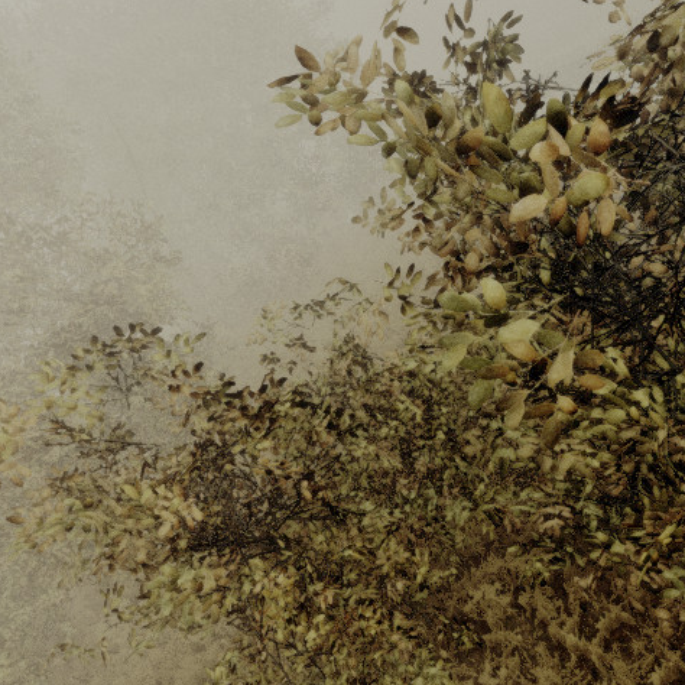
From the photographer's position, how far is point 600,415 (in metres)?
3.60

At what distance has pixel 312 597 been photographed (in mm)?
4915

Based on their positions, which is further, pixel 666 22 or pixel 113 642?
pixel 113 642

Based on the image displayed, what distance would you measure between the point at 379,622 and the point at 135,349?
3201 mm

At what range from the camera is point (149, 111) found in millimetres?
20720

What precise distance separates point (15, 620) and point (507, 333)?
1088cm

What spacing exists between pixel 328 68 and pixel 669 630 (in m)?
5.24

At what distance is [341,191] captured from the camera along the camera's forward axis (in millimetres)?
24912

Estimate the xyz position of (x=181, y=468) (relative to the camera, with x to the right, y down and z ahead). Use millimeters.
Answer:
(-1551, 1233, 4714)

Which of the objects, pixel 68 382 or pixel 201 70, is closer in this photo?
pixel 68 382

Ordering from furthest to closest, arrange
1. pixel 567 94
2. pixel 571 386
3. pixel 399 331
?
1. pixel 399 331
2. pixel 571 386
3. pixel 567 94

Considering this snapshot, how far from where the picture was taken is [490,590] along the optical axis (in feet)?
20.4

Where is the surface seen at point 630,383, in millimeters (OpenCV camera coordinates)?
(1533, 216, 2334)

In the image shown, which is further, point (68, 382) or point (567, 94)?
point (68, 382)

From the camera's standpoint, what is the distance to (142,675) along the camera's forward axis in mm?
7977

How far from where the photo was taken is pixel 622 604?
221 inches

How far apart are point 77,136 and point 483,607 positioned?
1606 centimetres

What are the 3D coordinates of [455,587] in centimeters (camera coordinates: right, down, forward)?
(174, 367, 692)

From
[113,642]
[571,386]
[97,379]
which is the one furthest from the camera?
[97,379]

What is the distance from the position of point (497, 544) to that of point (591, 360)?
6469 mm

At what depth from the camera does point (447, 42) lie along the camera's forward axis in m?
3.23

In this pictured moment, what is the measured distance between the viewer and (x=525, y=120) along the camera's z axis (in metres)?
2.48
